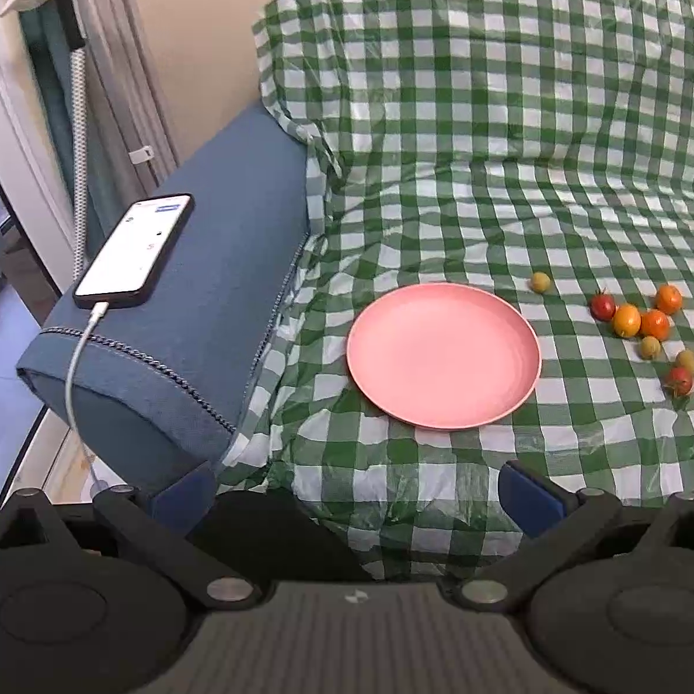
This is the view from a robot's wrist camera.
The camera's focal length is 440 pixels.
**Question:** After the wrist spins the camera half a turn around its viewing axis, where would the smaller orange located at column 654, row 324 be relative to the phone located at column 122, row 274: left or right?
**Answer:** left

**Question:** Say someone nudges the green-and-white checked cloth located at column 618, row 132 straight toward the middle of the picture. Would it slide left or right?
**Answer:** left

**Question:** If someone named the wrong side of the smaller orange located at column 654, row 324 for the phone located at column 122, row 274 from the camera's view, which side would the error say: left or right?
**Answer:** right

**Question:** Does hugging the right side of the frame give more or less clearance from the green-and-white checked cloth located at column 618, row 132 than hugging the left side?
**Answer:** less

